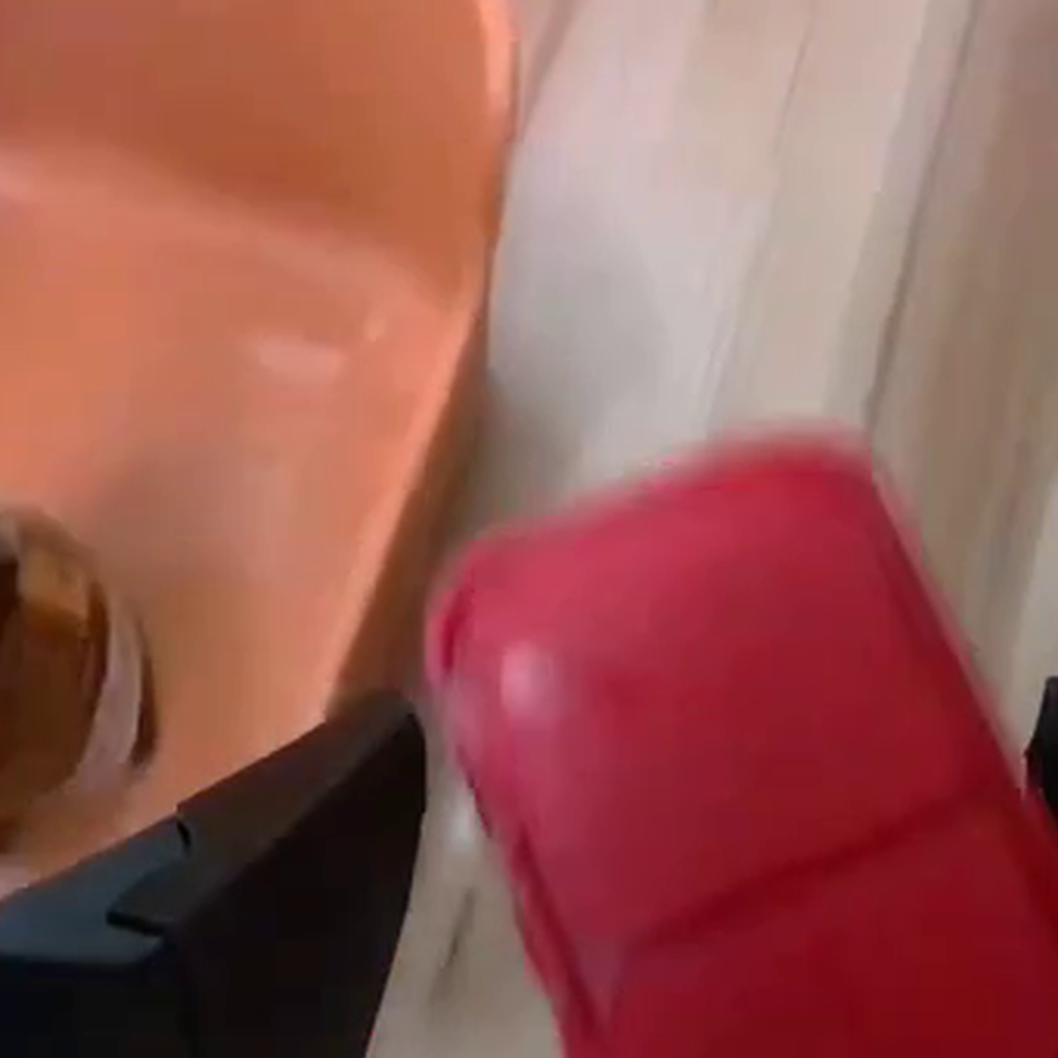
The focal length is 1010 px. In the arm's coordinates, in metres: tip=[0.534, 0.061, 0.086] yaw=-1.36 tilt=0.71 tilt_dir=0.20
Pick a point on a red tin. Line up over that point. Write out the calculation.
Red tin: pixel (749, 774)
Where the gripper would land: (725, 737)
Error right in the picture ≈ 0.000 m
Error up in the picture ≈ -0.007 m
Picture right, in the arm's axes = (cos(yaw), sin(yaw)) = (cos(-1.36), sin(-1.36)) = (0.209, -0.978)
Picture up, in the arm's axes = (-sin(yaw), cos(yaw)) = (0.978, 0.209)
Move = error right × picture right + error up × picture up = 0.000 × (0.209, -0.978) + (-0.007) × (0.978, 0.209) = (-0.007, -0.001) m
Target = tip + move = (0.534, 0.061) + (-0.007, -0.001) = (0.527, 0.060) m
Length of the move = √((-0.007)² + (-0.001)²) = 0.007 m
Already lined up (within 0.02 m)? 0.007 < 0.02, so yes
